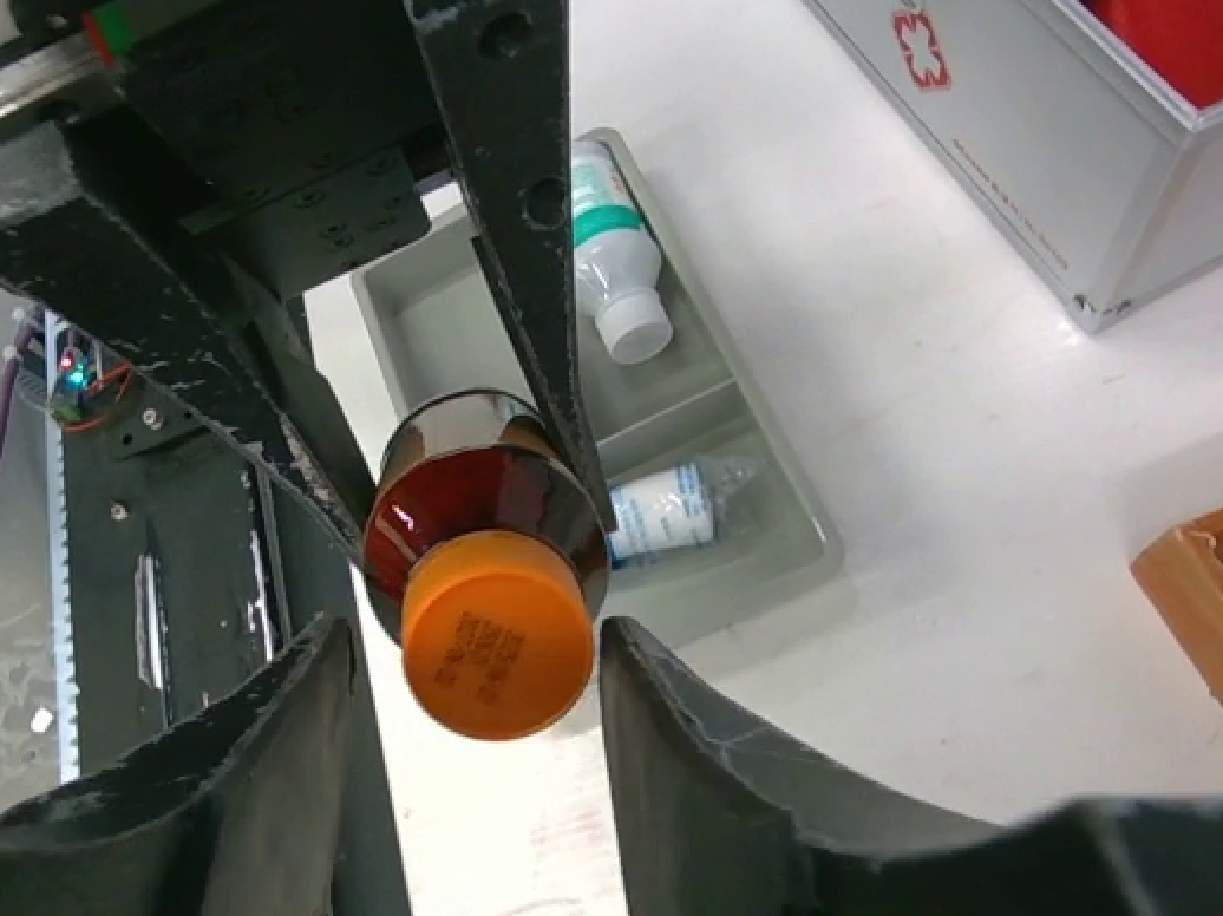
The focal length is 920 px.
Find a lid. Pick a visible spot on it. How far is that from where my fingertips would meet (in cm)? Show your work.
Where the fingertips would meet: pixel (477, 633), depth: about 14.9 cm
Lid: pixel (496, 638), depth: about 13.2 cm
Ahead = object depth - fingertip depth = 13.2 - 14.9 = -1.7 cm
Right of the fingertips: about 0.3 cm
Down from the fingertips: about -0.1 cm
Total distance = sqrt(ahead^2 + right^2 + down^2) = sqrt((-1.7)^2 + 0.3^2 + (-0.1)^2) = 1.7 cm
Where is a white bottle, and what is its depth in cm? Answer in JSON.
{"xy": [617, 256], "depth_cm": 38.9}
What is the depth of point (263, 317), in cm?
18.3
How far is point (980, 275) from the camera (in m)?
0.375
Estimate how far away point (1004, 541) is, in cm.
34.3
